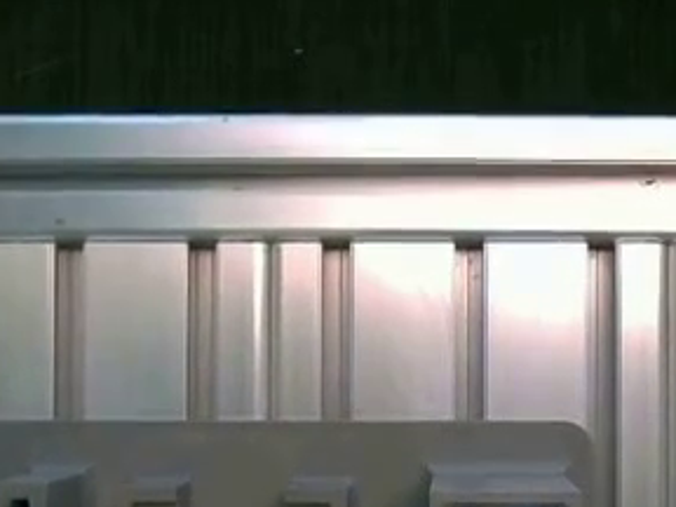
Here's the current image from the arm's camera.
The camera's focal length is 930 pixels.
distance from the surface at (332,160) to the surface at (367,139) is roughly 12 mm
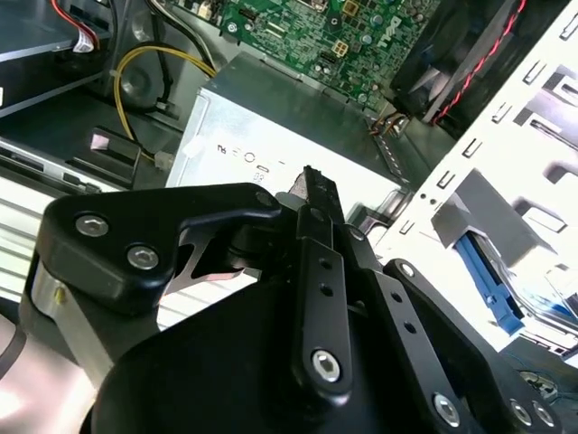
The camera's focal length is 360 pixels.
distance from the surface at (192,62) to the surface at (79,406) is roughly 388 mm
